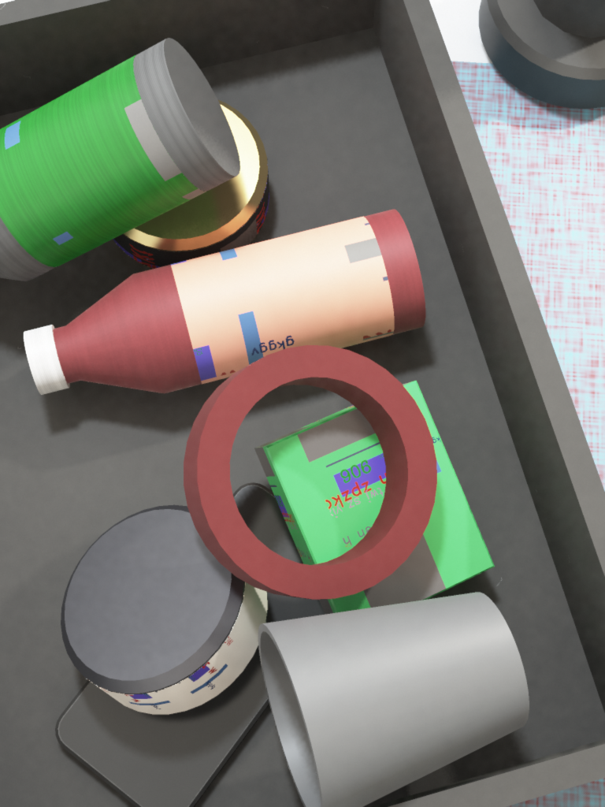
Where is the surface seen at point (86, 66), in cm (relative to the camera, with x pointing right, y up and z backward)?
(-10.8, 16.9, -61.6)

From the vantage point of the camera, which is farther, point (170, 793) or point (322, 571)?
point (170, 793)

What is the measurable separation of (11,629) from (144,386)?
0.125 m

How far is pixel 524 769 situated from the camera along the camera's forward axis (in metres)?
0.470

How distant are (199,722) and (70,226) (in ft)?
0.730

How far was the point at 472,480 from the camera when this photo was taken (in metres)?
0.578

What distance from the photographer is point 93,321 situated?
552 mm

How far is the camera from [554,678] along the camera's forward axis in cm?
55.1

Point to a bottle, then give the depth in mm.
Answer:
[239, 309], 544 mm

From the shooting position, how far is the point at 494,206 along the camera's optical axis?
541 millimetres

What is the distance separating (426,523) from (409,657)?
0.070m

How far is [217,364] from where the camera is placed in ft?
1.818

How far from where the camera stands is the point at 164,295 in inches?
21.46

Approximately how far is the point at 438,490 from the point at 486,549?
0.034 metres

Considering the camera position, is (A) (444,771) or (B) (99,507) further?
(B) (99,507)

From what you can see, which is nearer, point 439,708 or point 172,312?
point 439,708

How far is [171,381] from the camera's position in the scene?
55.5cm

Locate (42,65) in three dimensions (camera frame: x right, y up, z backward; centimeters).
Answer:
(-12.8, 16.6, -60.6)
